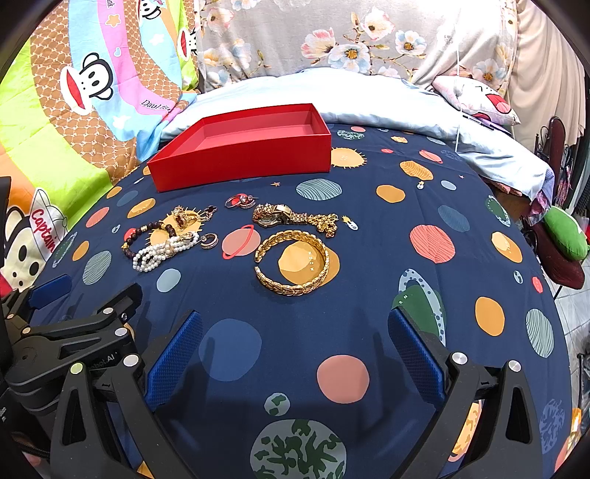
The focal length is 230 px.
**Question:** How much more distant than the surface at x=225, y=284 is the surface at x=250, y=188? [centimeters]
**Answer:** 9.1 cm.

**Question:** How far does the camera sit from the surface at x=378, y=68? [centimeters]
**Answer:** 86.2 cm.

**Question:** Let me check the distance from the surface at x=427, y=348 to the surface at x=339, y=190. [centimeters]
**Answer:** 20.0 cm.

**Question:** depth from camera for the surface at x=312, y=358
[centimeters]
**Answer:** 12.3 cm.

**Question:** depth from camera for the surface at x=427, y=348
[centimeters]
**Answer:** 7.2 cm.

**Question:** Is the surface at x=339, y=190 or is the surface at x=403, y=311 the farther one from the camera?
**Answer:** The surface at x=339, y=190.

